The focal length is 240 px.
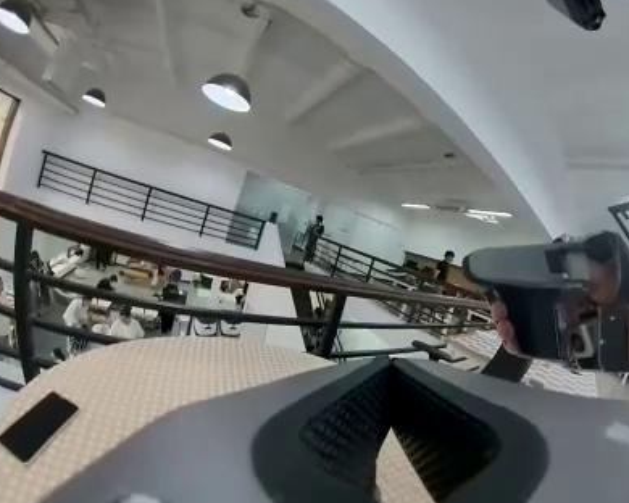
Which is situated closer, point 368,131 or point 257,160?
point 368,131

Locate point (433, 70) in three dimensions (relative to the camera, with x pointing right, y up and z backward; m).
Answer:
(0.639, 1.101, -1.114)

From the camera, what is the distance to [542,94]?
1818mm

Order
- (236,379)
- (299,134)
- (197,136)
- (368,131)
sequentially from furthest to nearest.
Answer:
(299,134) → (197,136) → (368,131) → (236,379)

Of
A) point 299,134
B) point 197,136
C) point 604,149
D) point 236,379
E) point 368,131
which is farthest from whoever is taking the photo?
point 299,134

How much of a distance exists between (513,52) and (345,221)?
720.8 cm

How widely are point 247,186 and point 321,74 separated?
4.208 metres

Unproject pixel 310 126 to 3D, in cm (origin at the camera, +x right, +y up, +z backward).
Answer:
(-22.7, 324.0, -603.0)

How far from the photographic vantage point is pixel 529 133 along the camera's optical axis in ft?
6.059

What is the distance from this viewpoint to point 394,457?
454 mm

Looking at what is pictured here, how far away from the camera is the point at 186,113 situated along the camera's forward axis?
5.667 metres

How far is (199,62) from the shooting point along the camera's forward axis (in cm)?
429.9

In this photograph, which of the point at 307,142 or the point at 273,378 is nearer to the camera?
the point at 273,378

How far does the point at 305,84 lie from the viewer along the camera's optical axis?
4257mm

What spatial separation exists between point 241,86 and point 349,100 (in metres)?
2.789

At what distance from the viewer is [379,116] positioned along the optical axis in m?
4.353

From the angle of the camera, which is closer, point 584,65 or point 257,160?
point 584,65

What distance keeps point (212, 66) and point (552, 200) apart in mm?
6831

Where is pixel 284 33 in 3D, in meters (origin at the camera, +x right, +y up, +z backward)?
(-0.670, 3.260, -3.024)

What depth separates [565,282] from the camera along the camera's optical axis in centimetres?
11.6

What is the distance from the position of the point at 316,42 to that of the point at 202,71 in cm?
309.5

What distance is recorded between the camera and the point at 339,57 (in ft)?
10.420

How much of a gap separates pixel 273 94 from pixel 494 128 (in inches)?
194.82
